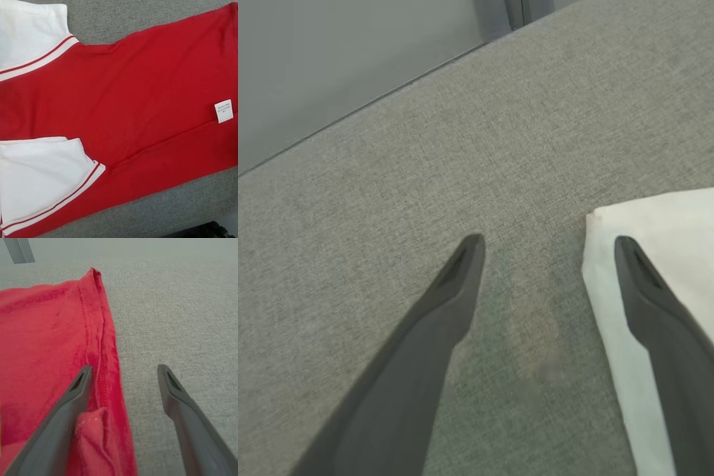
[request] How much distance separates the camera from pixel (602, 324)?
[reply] 11.8 centimetres.
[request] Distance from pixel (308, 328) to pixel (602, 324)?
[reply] 11.9 centimetres.
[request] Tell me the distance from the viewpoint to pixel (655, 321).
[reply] 7.4 centimetres.
